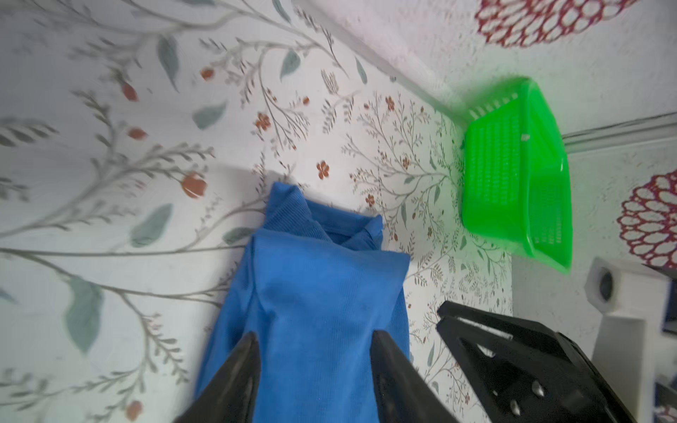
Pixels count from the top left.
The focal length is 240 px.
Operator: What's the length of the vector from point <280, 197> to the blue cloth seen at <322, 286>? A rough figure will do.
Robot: ~7 cm
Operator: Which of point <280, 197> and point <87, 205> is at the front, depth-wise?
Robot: point <87, 205>
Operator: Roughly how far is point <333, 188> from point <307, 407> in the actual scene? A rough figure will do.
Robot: ~17 cm
